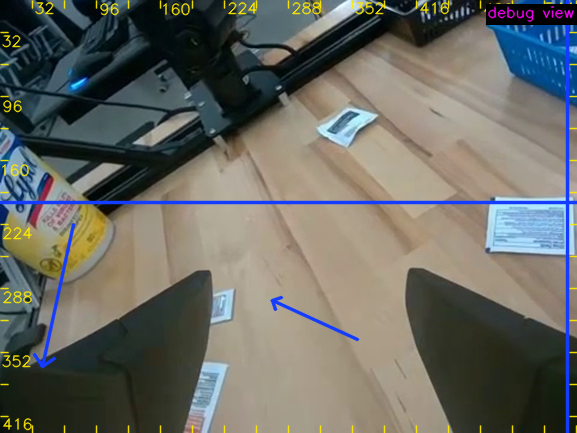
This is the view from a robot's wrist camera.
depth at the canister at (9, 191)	40.3 centimetres.
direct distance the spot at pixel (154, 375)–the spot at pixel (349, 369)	22.1 centimetres.
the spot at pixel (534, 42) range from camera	30.9 centimetres.
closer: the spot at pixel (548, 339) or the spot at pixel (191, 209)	The spot at pixel (548, 339).
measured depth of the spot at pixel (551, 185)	28.5 centimetres.
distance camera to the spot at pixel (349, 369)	26.3 centimetres.
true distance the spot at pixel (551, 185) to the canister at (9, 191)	50.3 centimetres.
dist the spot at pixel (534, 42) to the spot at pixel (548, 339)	32.4 centimetres.
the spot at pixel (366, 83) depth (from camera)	48.2 centimetres.
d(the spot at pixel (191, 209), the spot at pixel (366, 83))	26.5 centimetres.
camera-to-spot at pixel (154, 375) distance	6.5 centimetres.
